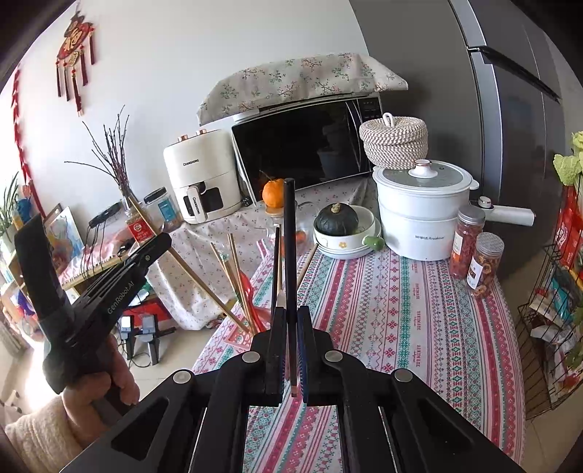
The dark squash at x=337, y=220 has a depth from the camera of 492 millimeters.
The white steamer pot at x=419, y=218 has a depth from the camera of 376 millimeters.
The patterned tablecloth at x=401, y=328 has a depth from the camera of 340 millimeters.
